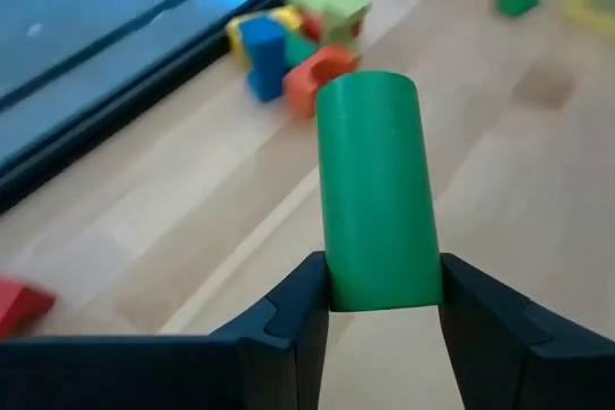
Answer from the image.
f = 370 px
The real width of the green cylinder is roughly 1.1 inches.
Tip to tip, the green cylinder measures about 2.4 inches.
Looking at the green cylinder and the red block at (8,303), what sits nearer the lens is the green cylinder.
